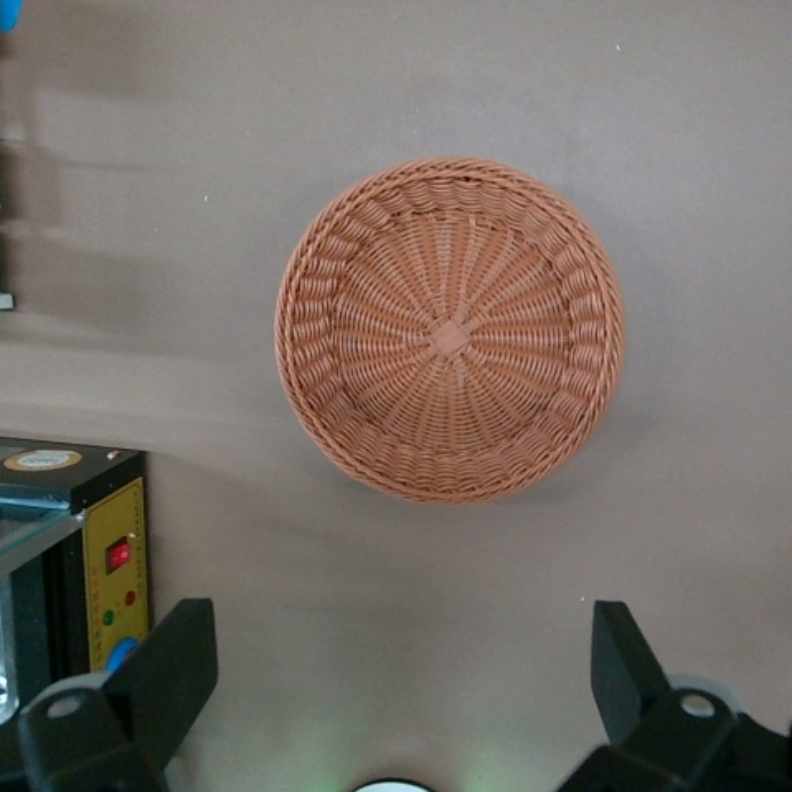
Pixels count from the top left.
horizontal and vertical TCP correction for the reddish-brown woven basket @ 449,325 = Right 0.3 inches, up 2.1 inches
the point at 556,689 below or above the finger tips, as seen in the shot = Below
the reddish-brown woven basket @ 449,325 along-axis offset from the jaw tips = 17.0 inches
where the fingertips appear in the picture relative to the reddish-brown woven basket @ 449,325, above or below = Below
